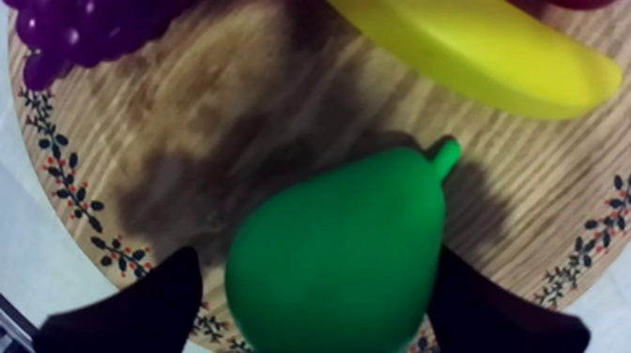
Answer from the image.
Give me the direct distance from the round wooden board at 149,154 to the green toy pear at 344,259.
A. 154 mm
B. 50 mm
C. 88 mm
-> C
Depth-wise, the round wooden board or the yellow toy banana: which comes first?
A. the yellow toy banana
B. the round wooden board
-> A
